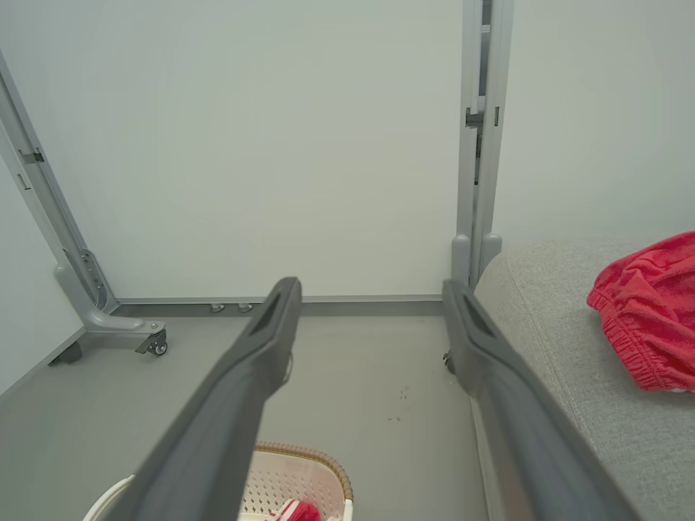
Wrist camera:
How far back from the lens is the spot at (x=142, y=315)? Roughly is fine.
105cm
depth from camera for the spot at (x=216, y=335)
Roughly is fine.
94cm
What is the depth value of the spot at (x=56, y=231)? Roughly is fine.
85cm
